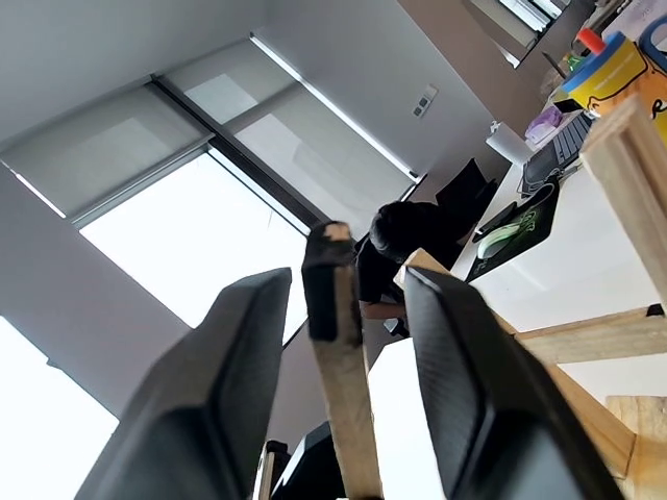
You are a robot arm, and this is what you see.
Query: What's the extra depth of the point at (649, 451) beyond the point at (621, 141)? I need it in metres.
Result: 0.096 m
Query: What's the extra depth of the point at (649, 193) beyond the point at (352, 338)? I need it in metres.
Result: 0.049 m
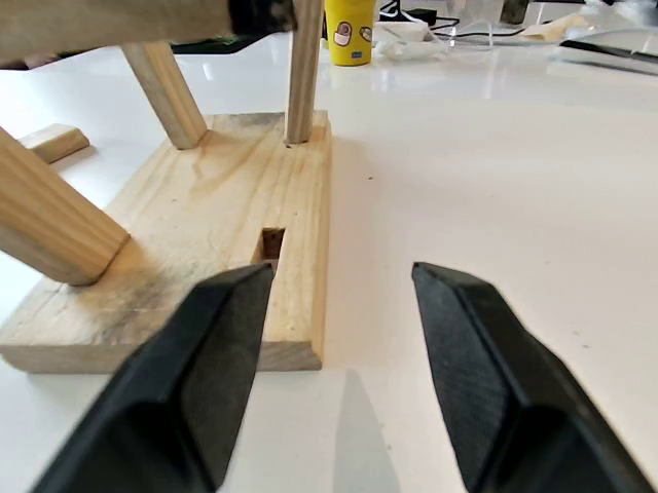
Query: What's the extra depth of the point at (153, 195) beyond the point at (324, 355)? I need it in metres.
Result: 0.063 m
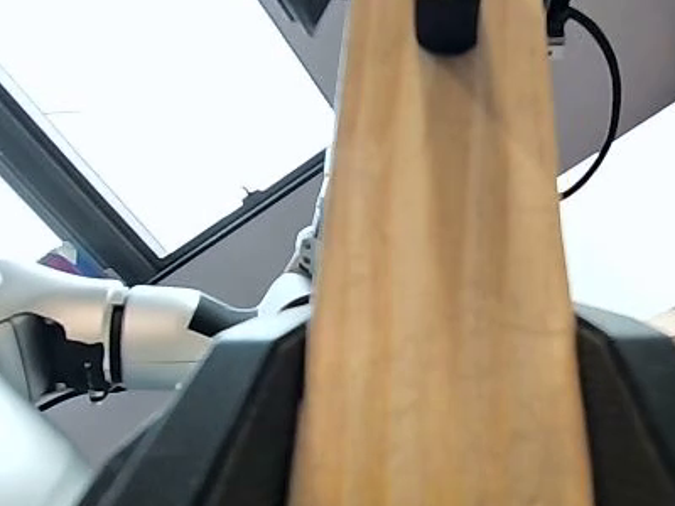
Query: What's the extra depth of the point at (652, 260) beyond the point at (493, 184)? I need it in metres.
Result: 0.370 m
